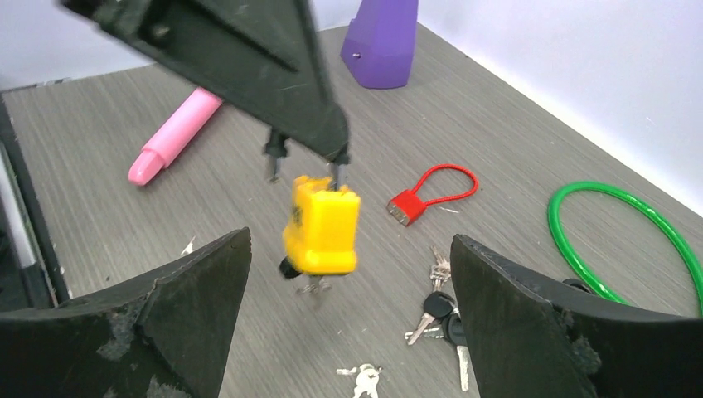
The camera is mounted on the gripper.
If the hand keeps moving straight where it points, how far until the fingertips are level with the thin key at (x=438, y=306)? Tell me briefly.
57 mm in the pointing direction.
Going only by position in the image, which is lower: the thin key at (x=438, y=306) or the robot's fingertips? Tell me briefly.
In the image, the thin key at (x=438, y=306) appears lower than the robot's fingertips.
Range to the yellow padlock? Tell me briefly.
Close to 153 mm.
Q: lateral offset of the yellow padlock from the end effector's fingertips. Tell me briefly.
11 mm to the left, approximately.
